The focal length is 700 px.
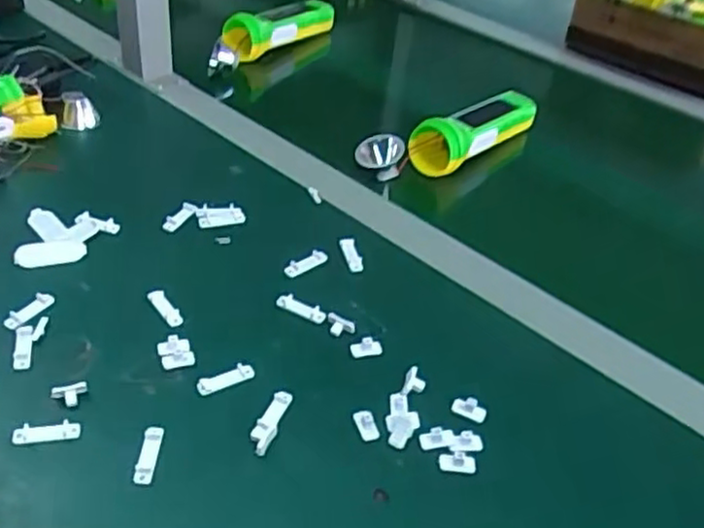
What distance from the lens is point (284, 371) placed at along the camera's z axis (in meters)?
0.462

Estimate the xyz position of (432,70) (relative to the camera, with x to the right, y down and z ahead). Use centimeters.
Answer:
(13.2, -31.9, 116.5)

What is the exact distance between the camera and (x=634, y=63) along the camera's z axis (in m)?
0.965

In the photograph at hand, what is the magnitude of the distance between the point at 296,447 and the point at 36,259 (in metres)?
0.257

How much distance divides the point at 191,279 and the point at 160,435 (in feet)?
0.486

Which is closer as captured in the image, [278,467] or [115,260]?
[278,467]

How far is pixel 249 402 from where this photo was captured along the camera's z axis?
43.5 centimetres

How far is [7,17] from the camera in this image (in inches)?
33.46

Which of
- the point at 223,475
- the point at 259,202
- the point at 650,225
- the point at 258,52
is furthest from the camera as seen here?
the point at 258,52

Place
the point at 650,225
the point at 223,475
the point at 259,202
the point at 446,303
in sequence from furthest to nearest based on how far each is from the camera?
the point at 650,225
the point at 259,202
the point at 446,303
the point at 223,475

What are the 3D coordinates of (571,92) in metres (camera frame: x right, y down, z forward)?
(0.321, -0.252, 1.053)

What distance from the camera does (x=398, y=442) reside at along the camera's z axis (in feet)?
1.403

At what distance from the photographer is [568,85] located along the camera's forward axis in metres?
1.043

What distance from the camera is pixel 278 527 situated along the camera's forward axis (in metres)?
0.401

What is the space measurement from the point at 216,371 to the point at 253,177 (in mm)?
245

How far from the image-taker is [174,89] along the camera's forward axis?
2.496ft

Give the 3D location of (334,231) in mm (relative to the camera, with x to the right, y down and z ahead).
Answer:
(-15, -27, 584)

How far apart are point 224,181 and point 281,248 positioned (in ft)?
0.369

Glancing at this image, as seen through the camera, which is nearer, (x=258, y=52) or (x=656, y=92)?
(x=258, y=52)

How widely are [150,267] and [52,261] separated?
7.5 cm

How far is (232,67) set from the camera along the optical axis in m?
0.826

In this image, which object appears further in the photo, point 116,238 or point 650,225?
point 650,225

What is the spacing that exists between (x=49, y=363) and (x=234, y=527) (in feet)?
0.530
